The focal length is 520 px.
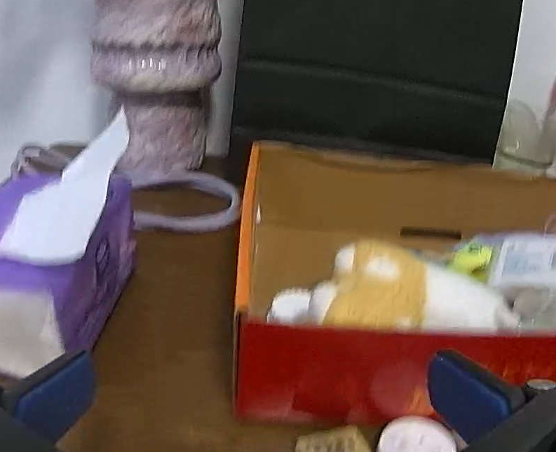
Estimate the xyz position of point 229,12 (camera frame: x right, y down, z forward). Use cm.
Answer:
(-5.2, -23.2, 53.7)

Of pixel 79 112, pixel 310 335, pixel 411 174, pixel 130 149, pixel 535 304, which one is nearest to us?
pixel 310 335

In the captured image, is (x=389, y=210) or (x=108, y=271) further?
(x=389, y=210)

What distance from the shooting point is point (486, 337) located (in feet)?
0.753

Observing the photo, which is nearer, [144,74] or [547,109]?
[144,74]

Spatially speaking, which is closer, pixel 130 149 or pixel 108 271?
pixel 108 271

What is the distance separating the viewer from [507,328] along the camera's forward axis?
0.279 meters

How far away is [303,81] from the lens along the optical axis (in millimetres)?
473

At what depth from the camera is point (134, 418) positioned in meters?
0.258

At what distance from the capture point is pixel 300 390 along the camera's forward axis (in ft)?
0.810

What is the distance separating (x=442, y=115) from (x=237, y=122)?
0.642 feet

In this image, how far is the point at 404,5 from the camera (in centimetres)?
43.9

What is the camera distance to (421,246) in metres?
0.452

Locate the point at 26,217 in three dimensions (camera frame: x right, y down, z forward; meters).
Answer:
(-0.144, -0.005, 0.275)

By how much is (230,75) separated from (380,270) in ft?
1.157

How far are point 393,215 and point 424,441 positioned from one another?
244mm

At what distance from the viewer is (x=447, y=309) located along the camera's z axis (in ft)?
0.966

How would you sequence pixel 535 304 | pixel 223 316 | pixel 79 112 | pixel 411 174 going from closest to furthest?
pixel 535 304 → pixel 223 316 → pixel 411 174 → pixel 79 112

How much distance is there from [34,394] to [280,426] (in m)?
0.183

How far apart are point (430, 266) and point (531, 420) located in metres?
0.245

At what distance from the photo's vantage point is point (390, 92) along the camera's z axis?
18.57 inches

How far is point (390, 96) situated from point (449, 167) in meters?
0.090

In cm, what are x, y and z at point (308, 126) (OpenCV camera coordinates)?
(2.9, -9.4, 49.1)
